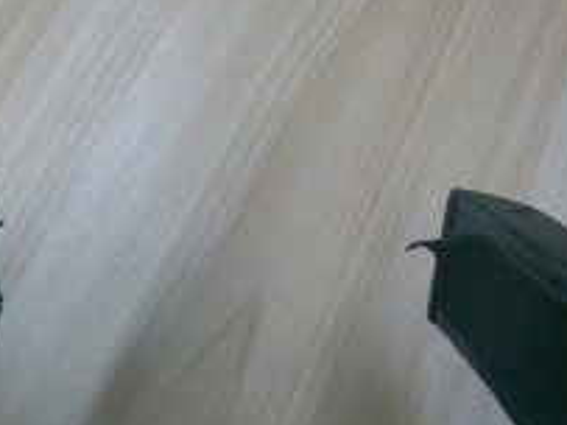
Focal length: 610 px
1. At what distance from the camera does the point at column 99, row 102 appear? Roughly is fine.
15 centimeters
2. Less than 30 centimeters from the camera: is that where the point at column 236, row 65 is? (yes/no)
Yes
3. What is the direct line distance between the point at column 294, row 107 and the point at column 236, row 65? Roughly is fine.
2 centimeters
4. distance from the point at column 43, row 211 to the point at column 473, row 225? Roughly is fine.
9 centimeters
5. How much extra distance from the camera does the point at column 210, row 412 have compared with the point at column 473, row 225? Roughly is fine.
2 centimeters
6. Distance between the point at column 546, row 230 and the point at column 210, row 412 please
Roughly is fine.
7 centimeters
7. Is the point at column 546, row 230 more distant from the camera than 20 centimeters? (yes/no)
No
